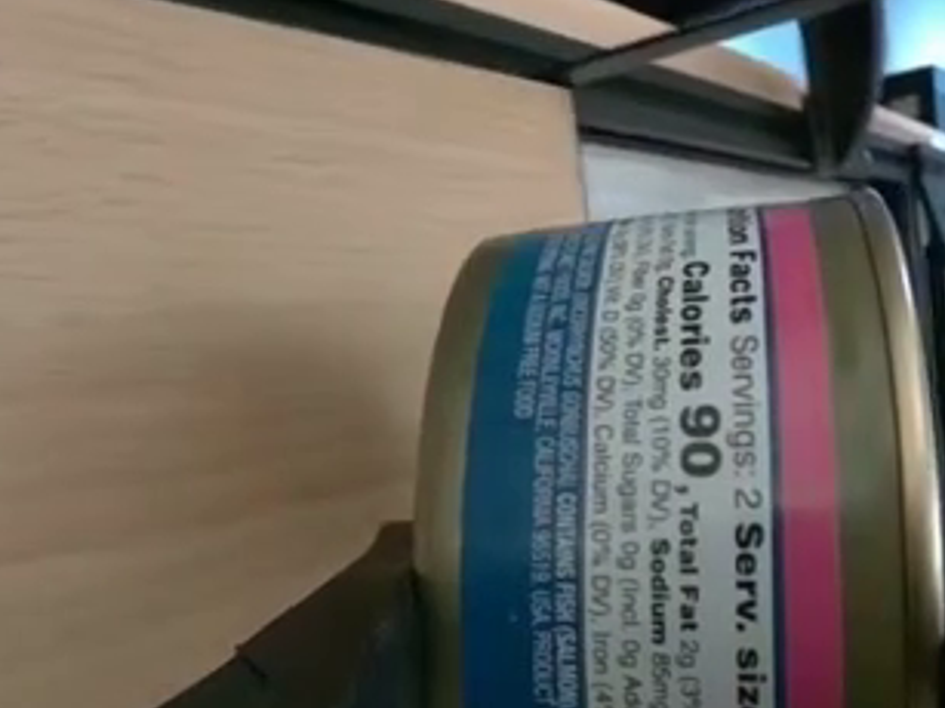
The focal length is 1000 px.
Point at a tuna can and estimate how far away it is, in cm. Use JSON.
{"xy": [678, 503], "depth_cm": 8.2}
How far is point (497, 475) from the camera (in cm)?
8.6
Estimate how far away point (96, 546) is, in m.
0.114
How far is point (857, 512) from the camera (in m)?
0.080
